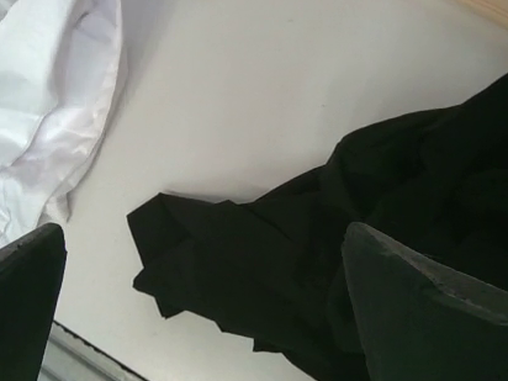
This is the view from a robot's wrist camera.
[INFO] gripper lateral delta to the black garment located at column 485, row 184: 0.17 metres to the right
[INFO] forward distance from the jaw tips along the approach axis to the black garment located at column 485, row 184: 0.09 metres
